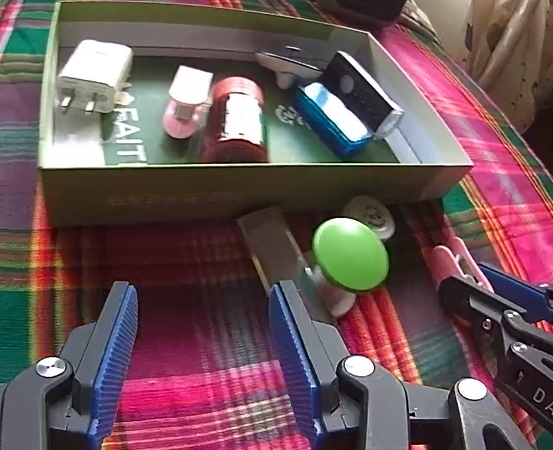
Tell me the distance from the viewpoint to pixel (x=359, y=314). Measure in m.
0.177 m
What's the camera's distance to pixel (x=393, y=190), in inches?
8.4 in
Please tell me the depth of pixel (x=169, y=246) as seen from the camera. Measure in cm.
16.0 cm
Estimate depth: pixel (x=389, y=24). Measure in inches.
16.8 in
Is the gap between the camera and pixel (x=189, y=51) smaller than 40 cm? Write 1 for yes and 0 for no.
1
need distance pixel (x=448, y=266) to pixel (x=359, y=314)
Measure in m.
0.064 m
